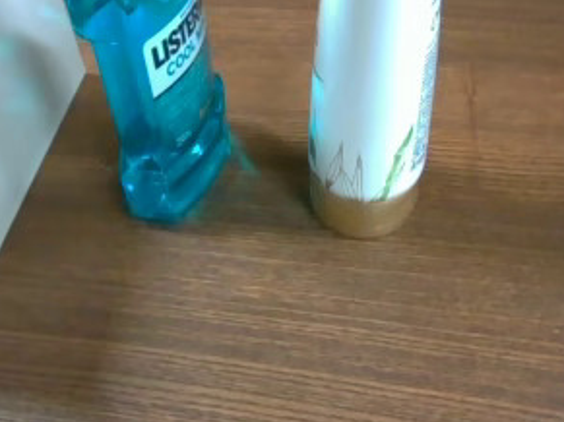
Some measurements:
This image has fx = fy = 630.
[request] depth of pixel x=12, y=49
Answer in cm. Tell me briefly.
[reply] From the lens, pixel x=12, y=49 is about 27.3 centimetres away.
[request] What's the depth to pixel x=280, y=37 (cm)? Tell me briefly.
[reply] Pixel x=280, y=37 sits 37.7 centimetres from the camera.
[request] What is the distance between the camera and pixel x=156, y=413 (cm)? Tell me briefly.
[reply] From the lens, pixel x=156, y=413 is about 23.3 centimetres away.
[request] Looking at this photo, what's the depth of pixel x=289, y=134 (cm)? Use a full sentence.
[reply] The distance between the camera and pixel x=289, y=134 comes out to 32.3 centimetres.
[request] How far away from the viewer does pixel x=330, y=405 sit (cm)? Tell me briefly.
[reply] Measured from the camera, pixel x=330, y=405 is 23.3 centimetres away.
[request] How far is pixel x=12, y=49 from pixel x=289, y=134 (cm)? Use a full sentence.
[reply] A straight line from pixel x=12, y=49 to pixel x=289, y=134 would be 13.6 centimetres long.
[request] In three-dimensional space, how far apart are pixel x=157, y=206 and pixel x=330, y=405 (cm)? Use a full sentence.
[reply] The actual distance between pixel x=157, y=206 and pixel x=330, y=405 is close to 11.3 centimetres.
[request] Need depth of pixel x=157, y=206 from the camera. Answer in cm. Tell me briefly.
[reply] Pixel x=157, y=206 sits 28.0 centimetres from the camera.
